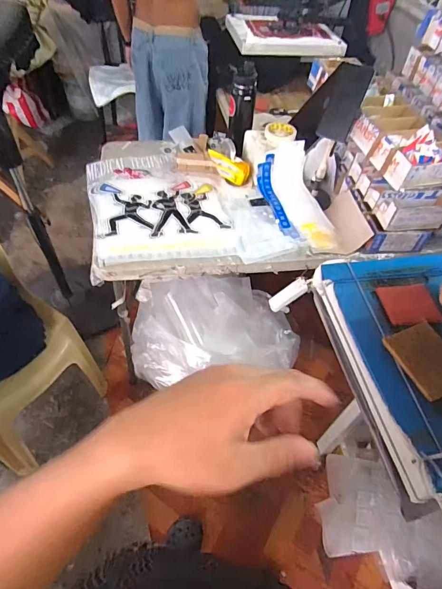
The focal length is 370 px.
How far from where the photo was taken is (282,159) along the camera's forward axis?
3.712ft

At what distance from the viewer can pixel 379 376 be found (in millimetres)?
575

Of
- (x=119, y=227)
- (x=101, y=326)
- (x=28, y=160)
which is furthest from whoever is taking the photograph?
(x=28, y=160)

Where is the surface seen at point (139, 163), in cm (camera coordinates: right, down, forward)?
(-27.1, -44.0, 124.7)

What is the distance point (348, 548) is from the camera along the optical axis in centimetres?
92.5

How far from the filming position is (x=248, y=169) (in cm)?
117.1

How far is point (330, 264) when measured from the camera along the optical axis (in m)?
0.735

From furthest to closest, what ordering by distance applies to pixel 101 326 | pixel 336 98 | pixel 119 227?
pixel 101 326 → pixel 119 227 → pixel 336 98

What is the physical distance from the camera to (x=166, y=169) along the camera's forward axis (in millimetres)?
1226

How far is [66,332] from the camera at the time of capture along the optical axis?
1180 millimetres

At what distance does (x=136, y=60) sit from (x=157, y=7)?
0.217 metres

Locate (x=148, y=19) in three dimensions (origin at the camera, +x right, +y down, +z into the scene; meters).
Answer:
(-0.281, -1.069, 1.446)

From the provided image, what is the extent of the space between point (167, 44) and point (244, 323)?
1173 mm

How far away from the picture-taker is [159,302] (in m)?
1.204

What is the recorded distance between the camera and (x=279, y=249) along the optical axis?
101.2 cm

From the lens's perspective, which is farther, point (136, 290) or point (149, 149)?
point (136, 290)

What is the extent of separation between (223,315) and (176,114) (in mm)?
1051

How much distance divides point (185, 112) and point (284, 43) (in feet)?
1.787

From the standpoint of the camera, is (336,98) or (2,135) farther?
(2,135)

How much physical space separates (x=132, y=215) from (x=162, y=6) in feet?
3.094

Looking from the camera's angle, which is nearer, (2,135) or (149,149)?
(2,135)

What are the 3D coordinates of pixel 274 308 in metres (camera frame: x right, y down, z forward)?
(0.159, 0.043, 1.106)

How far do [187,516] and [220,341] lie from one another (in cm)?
60.3
